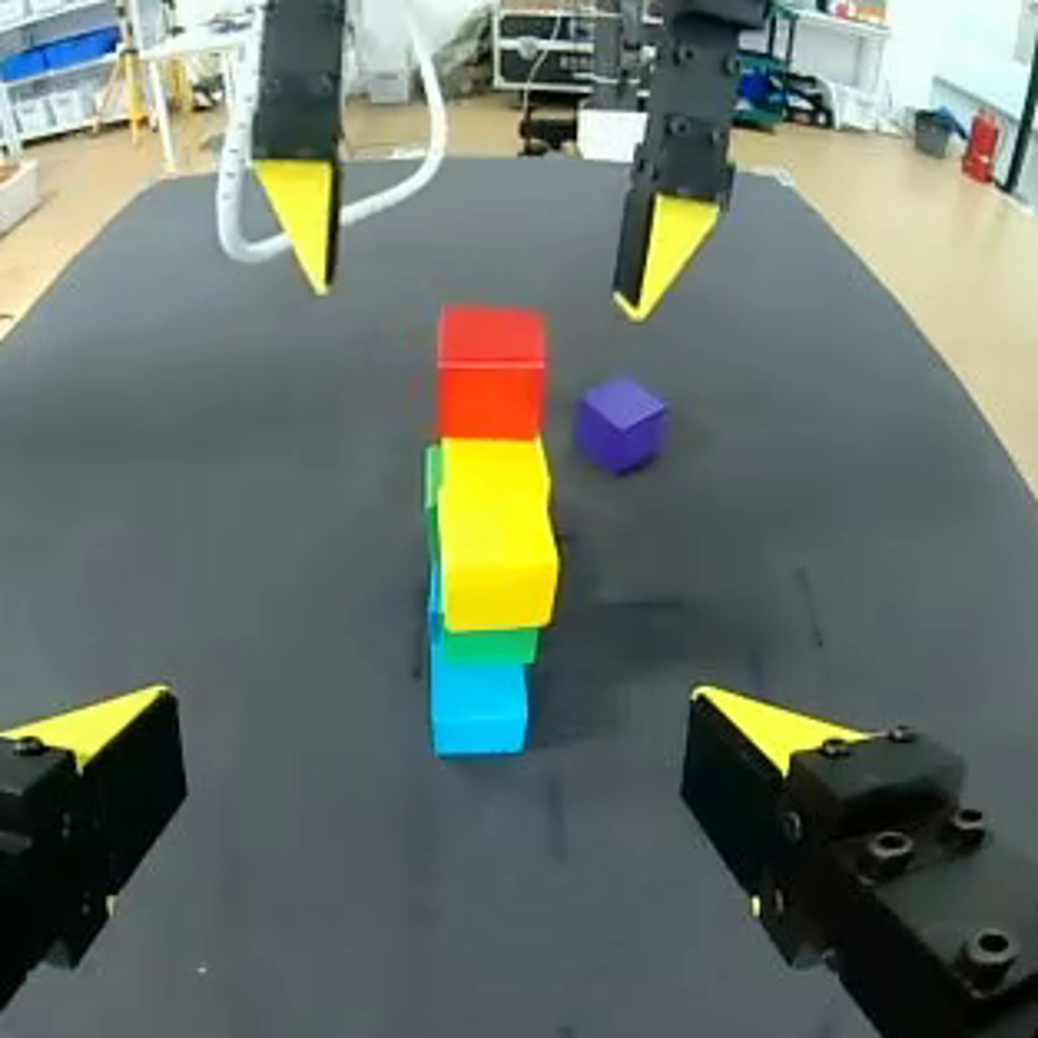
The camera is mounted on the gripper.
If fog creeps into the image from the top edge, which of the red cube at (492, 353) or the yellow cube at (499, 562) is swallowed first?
the red cube
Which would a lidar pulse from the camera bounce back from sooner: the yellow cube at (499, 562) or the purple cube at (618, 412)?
the yellow cube
